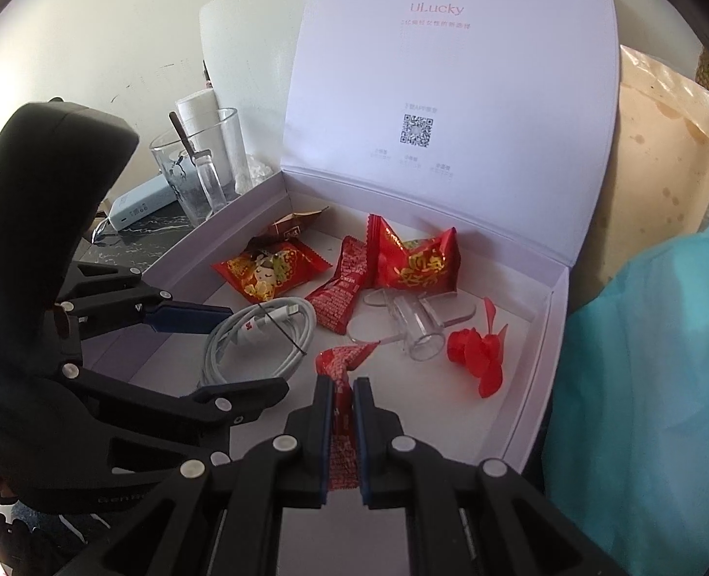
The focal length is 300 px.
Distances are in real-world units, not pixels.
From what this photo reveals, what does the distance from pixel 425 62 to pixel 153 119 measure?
61.4 cm

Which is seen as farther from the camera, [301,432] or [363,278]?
[363,278]

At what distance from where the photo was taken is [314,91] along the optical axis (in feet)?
0.61

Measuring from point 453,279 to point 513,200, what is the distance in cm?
6.1

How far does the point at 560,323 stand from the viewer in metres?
0.12

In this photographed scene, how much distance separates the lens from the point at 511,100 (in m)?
0.12

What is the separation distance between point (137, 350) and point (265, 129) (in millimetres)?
222

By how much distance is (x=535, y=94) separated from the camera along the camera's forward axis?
0.12m

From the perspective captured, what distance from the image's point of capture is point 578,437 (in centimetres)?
10.0

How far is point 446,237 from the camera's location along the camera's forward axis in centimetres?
16.6

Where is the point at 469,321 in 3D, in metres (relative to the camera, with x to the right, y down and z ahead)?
(0.075, 0.021, 0.184)

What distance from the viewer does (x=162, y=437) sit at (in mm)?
81

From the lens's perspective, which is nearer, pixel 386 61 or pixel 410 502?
pixel 410 502

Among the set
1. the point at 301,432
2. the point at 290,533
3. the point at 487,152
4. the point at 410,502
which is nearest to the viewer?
the point at 410,502

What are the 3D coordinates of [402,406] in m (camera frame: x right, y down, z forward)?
(0.027, 0.064, 0.153)

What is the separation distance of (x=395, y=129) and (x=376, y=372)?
0.15 m

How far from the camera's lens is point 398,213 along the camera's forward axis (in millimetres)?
193

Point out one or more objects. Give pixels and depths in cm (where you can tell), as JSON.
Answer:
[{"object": "teal cloth", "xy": [644, 383]}, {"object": "coiled white cable", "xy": [264, 338]}, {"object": "open white box", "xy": [531, 383], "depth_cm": 12.0}, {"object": "glass mug", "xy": [195, 173]}, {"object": "slim red snack packet", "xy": [342, 373]}, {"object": "red toy fan", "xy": [481, 354], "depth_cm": 14.7}]
